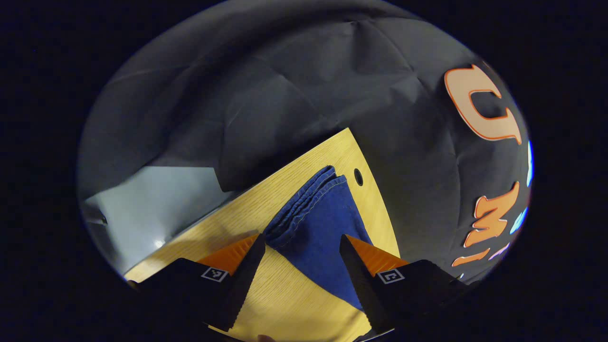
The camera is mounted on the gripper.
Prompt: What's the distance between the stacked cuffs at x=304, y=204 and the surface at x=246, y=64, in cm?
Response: roughly 43.3 cm

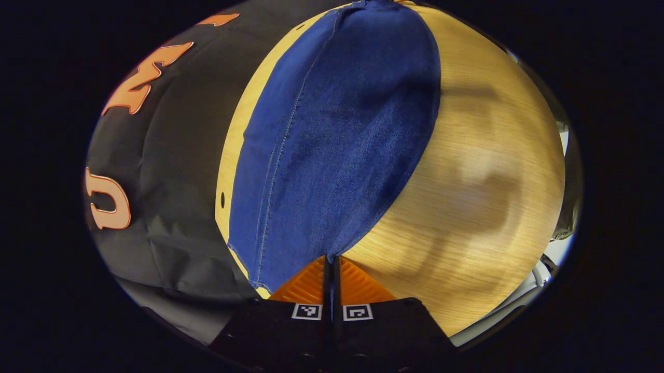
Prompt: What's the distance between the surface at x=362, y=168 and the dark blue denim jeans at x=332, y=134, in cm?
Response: roughly 5.3 cm

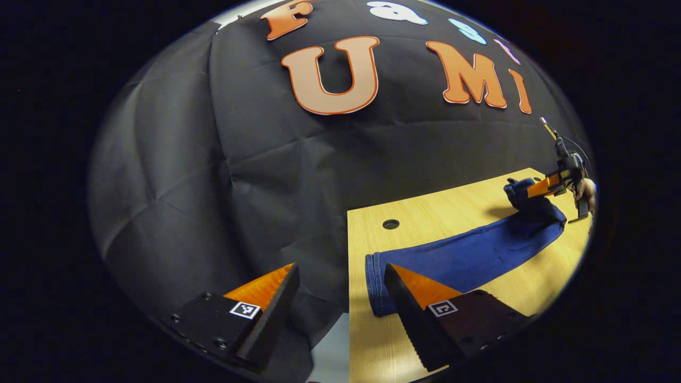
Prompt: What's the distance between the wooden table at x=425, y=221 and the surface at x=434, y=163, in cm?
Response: roughly 23.8 cm

